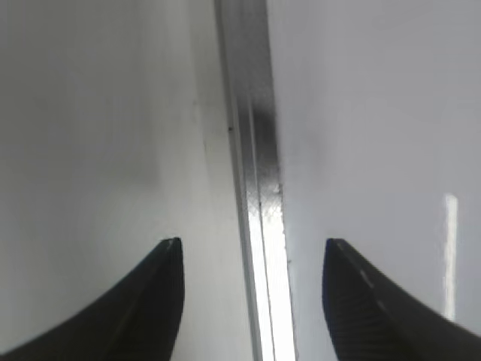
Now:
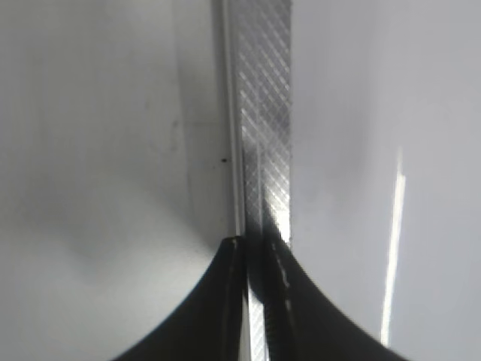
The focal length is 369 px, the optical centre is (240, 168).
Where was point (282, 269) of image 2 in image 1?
on the gripper
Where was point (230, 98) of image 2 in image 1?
[230, 86]
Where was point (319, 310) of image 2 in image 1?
on the gripper
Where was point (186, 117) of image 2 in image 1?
[200, 100]
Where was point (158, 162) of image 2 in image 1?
[182, 133]
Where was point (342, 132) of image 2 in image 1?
[314, 108]
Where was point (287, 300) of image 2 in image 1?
on the gripper
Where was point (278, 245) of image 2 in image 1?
on the gripper
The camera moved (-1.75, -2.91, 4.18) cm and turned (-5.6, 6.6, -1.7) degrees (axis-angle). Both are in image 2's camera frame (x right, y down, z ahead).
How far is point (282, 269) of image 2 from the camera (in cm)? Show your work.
Same point in image 1: it moves with the camera, so can't triangulate
Depth ~ 9.4 cm
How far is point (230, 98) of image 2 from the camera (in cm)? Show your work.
Same point in image 1: (230, 86)
Lens distortion: small
With the camera's turn undone = (230, 86) rotated by (5.6, -6.6, 1.7) degrees = (189, 45)
Shift in y = 45 - 98 = -53 px
Pixels from centre = 45 - 168 = -123 px
Depth = (focal length * move down - pixels from centre * move ahead) / shift = (369 * (-2.91) - (-123) * 4.18) / (-53) = (-1073.79 - (-514.14)) / (-53) = -559.65 / (-53) = 10.6 cm
